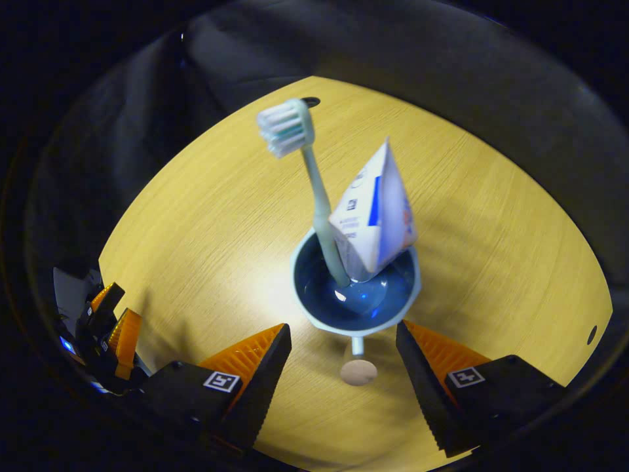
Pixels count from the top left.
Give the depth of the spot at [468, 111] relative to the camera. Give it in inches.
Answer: Roughly 8.7 in
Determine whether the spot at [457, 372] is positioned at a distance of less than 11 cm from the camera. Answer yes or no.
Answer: Yes
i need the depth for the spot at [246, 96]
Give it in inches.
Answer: Roughly 20.1 in
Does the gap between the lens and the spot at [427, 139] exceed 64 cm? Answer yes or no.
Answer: No
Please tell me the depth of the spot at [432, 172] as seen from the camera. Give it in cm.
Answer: Roughly 26.3 cm
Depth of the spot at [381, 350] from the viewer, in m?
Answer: Roughly 0.196 m
